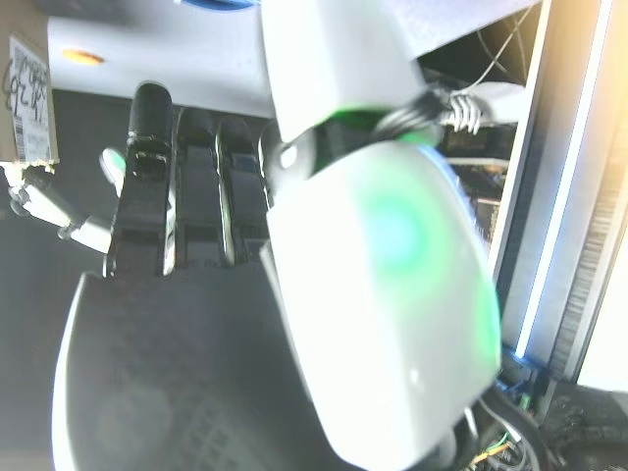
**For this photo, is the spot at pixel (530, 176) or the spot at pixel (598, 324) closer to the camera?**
Closer: the spot at pixel (598, 324)

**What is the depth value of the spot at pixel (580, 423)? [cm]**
Estimated at 31 cm.

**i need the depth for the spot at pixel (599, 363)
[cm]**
The camera is 31 cm from the spot at pixel (599, 363).

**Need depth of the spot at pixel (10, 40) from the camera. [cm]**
Around 20 cm.

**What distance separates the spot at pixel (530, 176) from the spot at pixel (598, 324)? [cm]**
My estimate is 19 cm.

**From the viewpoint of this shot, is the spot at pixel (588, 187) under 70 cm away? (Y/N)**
Y.

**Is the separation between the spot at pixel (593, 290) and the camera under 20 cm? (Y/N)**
N.

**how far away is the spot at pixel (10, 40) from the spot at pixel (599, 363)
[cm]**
About 59 cm.

